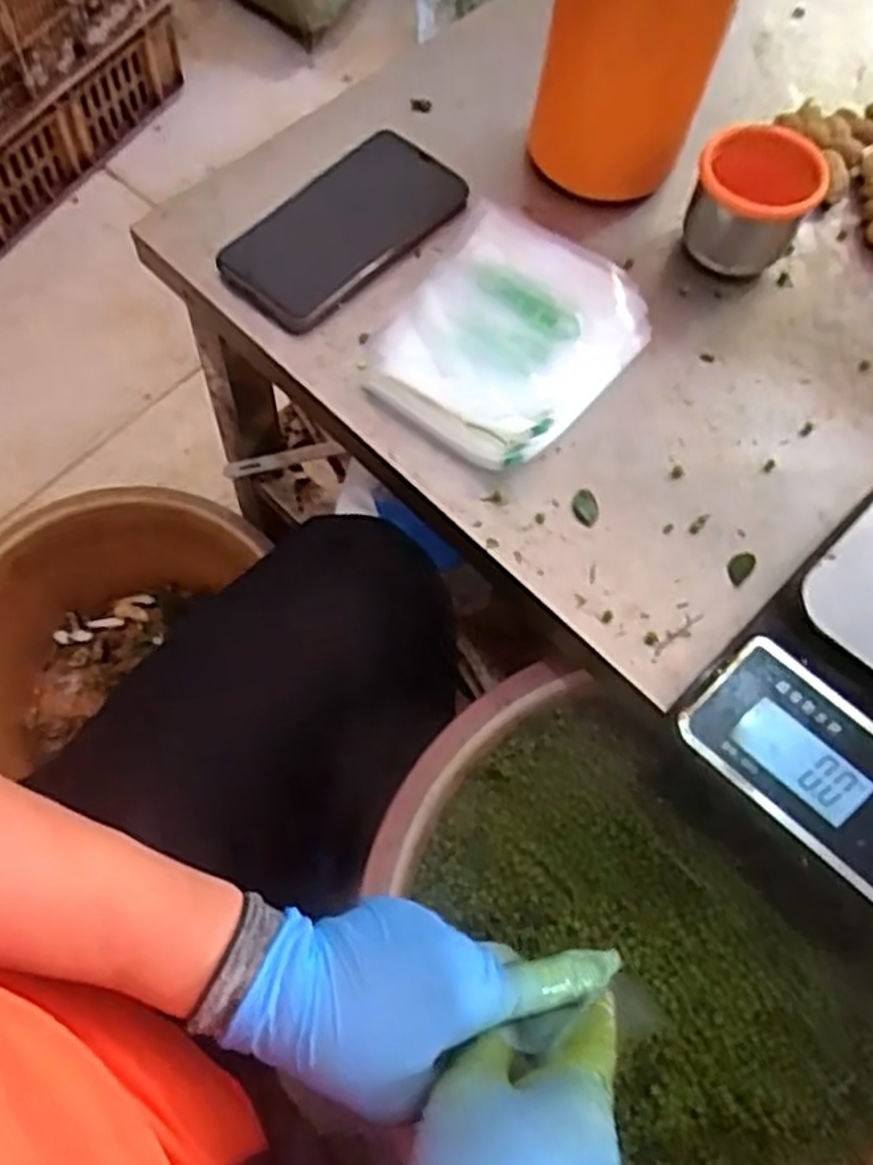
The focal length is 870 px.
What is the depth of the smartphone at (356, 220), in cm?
52.6
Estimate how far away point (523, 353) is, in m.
0.471
